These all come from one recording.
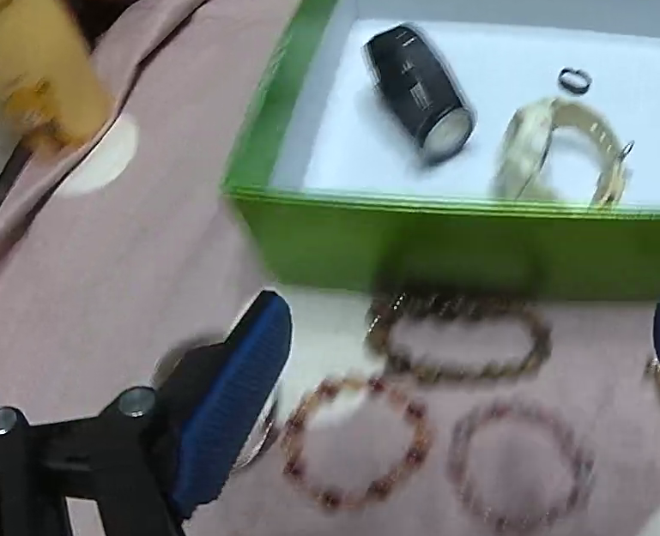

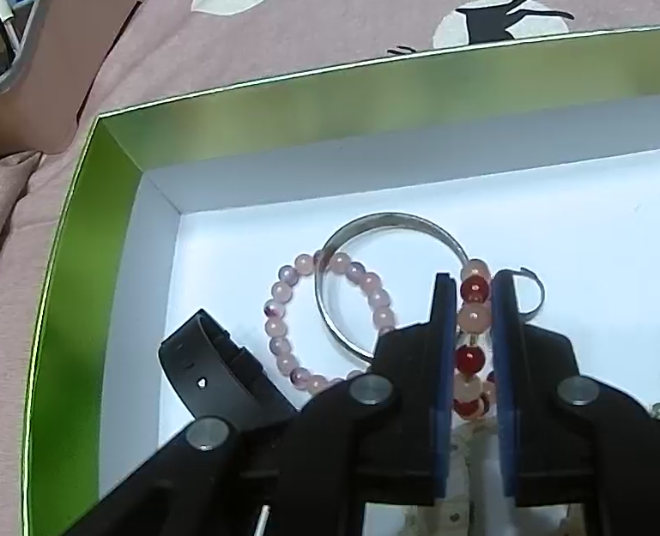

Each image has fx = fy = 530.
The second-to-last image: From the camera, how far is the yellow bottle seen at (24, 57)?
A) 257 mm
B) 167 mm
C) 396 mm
A)

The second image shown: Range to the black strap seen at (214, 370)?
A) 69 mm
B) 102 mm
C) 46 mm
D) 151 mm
D)

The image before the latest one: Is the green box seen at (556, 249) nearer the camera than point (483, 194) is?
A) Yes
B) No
A)

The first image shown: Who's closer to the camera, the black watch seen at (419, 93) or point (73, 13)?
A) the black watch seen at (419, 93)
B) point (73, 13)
A)

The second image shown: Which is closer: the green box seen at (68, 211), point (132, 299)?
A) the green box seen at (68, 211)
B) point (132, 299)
A)

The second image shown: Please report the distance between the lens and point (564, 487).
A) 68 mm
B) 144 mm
A)

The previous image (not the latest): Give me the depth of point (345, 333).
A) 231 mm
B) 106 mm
A)

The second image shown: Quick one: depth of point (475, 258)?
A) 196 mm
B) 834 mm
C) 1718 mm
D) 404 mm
A)

